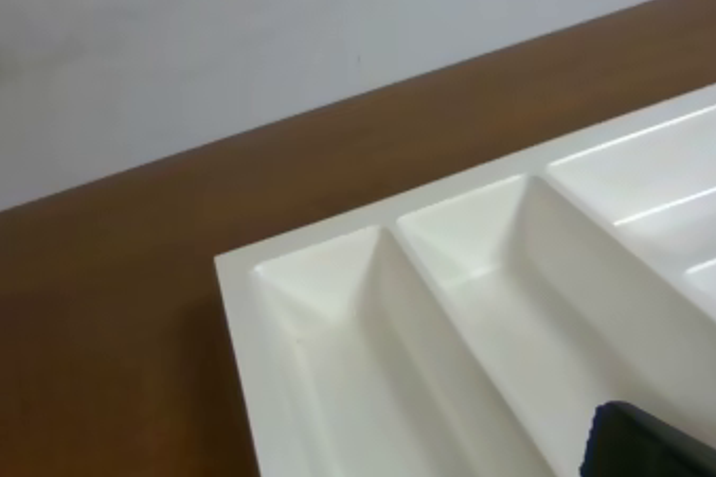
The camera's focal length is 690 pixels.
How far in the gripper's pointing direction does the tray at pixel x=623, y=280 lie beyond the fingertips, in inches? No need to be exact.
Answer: 7
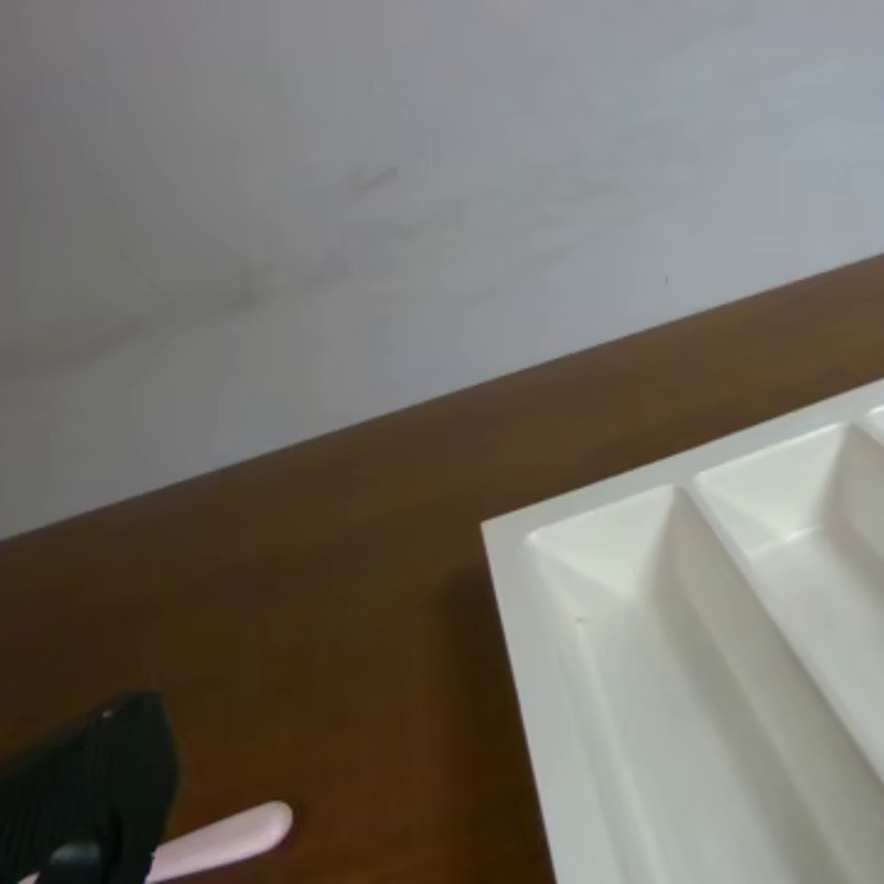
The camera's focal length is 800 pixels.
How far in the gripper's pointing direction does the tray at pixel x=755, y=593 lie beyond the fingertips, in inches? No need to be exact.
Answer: 7
